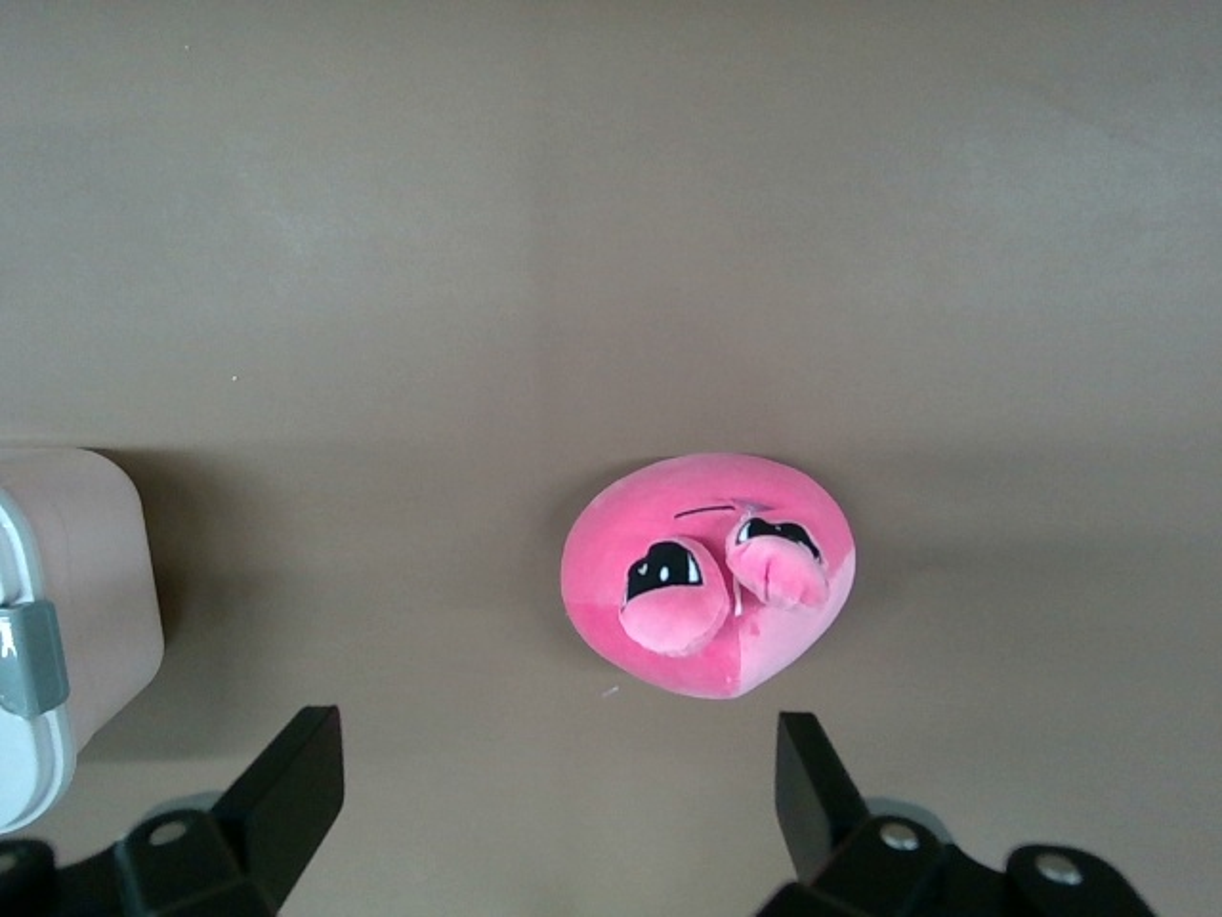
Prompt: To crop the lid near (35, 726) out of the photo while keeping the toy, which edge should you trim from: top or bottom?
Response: Bottom.

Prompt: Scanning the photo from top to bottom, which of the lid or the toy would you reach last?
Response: The lid.

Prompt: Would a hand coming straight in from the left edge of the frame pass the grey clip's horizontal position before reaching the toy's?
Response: Yes.

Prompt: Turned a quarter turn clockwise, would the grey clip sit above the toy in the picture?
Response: Yes.

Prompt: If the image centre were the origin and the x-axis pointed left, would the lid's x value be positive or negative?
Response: Positive.

